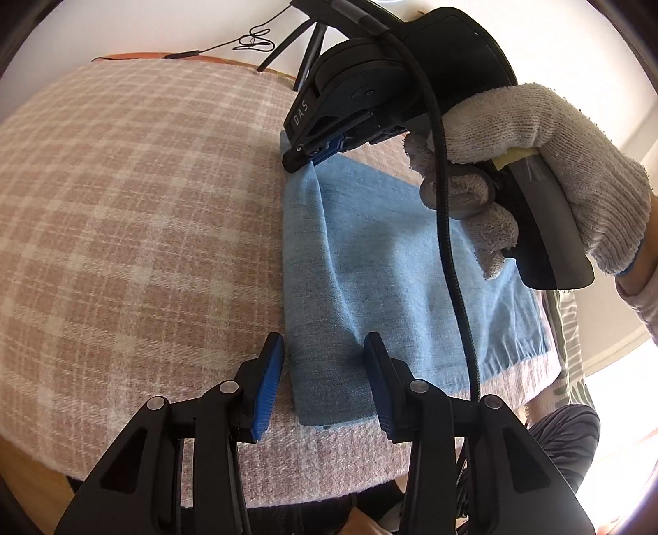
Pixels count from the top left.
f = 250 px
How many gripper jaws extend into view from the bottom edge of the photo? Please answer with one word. Two
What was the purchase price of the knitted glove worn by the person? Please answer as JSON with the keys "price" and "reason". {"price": null, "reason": "The purchase price of the glove cannot be determined from the photo."}
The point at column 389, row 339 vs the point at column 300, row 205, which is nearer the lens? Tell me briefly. The point at column 389, row 339 is closer.
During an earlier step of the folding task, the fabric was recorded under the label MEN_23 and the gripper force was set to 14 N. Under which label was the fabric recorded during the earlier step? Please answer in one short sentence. The fabric was recorded under the label MEN_23.
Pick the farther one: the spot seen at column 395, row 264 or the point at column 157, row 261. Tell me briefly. The spot seen at column 395, row 264 lies farther out.
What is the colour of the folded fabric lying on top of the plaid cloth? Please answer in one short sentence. The folded fabric is light blue.
